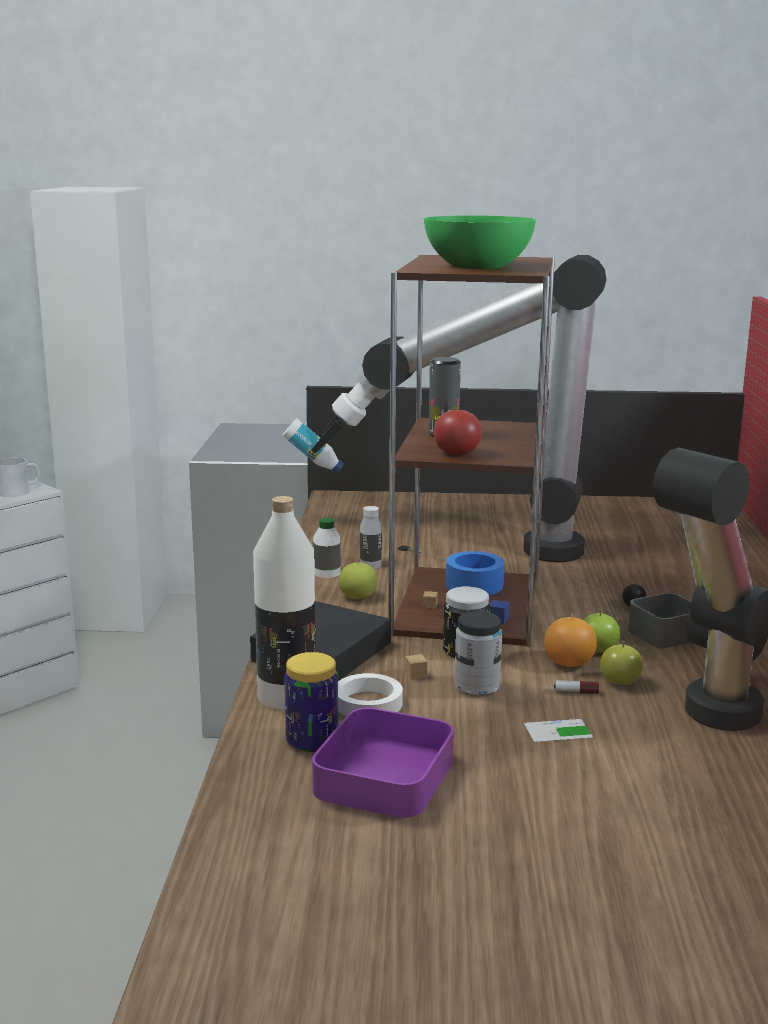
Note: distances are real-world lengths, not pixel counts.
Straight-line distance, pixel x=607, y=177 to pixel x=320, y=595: 2.38 meters.
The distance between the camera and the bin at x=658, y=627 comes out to 1.86 meters.
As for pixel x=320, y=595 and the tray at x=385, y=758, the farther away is pixel x=320, y=595.
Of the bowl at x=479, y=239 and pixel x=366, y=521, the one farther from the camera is pixel x=366, y=521.
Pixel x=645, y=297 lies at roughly 3.99 meters from the camera.
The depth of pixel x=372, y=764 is 1.51 meters.
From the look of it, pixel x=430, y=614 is 1.97 meters from the camera.
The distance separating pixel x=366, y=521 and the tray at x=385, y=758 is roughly 0.74 meters.
